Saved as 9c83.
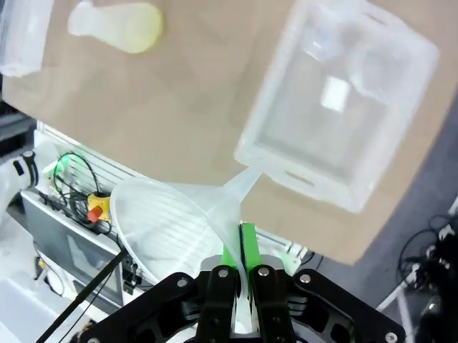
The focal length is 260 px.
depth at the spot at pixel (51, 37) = 0.490 m
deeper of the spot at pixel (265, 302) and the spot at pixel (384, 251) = the spot at pixel (384, 251)
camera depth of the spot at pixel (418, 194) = 1.199 m
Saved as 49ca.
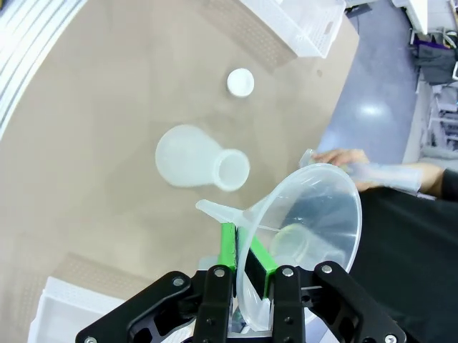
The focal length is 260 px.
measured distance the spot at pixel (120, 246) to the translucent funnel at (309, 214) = 0.348 m
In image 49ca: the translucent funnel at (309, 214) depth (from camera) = 0.188 m
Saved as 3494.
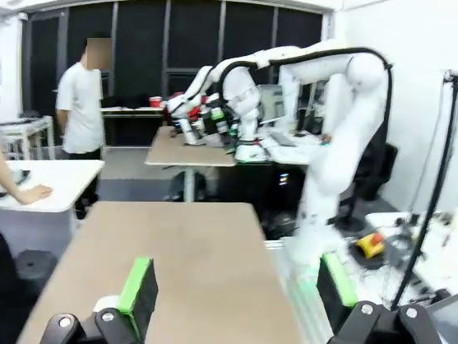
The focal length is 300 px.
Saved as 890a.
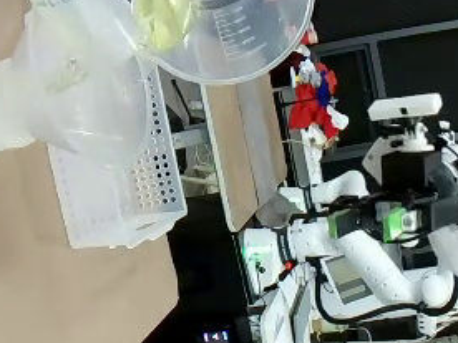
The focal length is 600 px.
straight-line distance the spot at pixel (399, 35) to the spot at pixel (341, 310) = 2.504 m
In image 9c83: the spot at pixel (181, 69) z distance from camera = 0.442 m
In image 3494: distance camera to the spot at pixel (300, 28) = 4.610 m
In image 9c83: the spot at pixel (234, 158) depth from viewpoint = 0.473 m
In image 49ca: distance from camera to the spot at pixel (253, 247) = 0.125 m
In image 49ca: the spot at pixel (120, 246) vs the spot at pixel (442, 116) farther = the spot at pixel (442, 116)
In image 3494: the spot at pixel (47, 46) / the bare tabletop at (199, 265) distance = 5.448 m
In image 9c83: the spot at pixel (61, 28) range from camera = 0.473 m
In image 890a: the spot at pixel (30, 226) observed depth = 0.581 m
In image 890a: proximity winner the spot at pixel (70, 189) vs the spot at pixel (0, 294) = the spot at pixel (0, 294)
